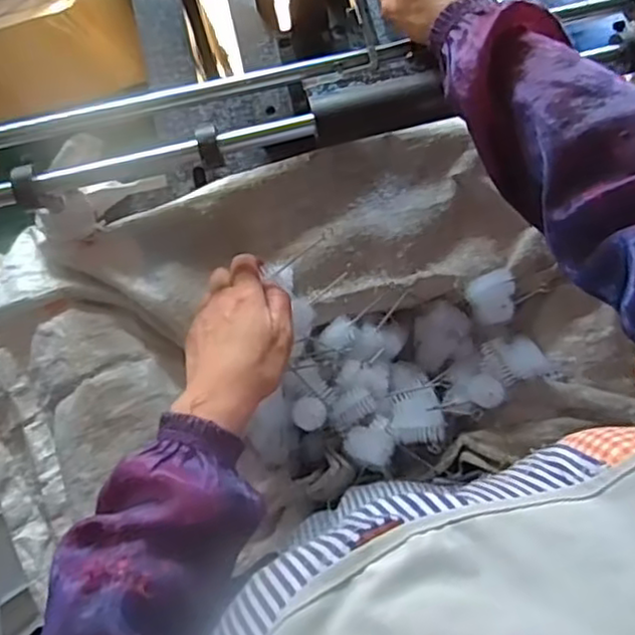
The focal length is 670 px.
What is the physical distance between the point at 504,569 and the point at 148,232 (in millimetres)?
434

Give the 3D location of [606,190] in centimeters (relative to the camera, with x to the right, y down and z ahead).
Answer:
(16.4, -7.3, 37.0)

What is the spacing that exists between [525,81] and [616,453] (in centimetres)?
24.1

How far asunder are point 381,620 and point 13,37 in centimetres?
108.3

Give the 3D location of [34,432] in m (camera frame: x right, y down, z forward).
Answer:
(-0.245, 0.093, 0.623)

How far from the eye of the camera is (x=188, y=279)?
597 mm

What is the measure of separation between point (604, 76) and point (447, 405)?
12.41 inches

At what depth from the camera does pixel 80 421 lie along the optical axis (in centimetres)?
58.2

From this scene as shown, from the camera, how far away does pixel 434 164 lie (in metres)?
0.593

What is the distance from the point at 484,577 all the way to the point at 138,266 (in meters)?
0.438

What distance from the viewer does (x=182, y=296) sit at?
0.597 m

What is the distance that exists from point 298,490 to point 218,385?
0.469 ft

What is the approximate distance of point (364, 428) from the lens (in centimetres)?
57.9

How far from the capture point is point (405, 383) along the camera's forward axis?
61.1cm

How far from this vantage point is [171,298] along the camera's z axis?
0.596m

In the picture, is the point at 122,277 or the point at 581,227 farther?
the point at 122,277

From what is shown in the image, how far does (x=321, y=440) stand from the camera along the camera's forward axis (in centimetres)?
61.7

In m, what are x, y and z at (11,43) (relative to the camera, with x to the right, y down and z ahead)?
(-0.495, -0.445, 1.046)

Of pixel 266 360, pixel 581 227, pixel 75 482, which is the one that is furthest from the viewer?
pixel 75 482

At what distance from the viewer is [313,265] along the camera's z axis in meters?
0.594

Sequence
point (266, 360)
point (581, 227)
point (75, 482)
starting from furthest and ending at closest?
point (75, 482)
point (266, 360)
point (581, 227)
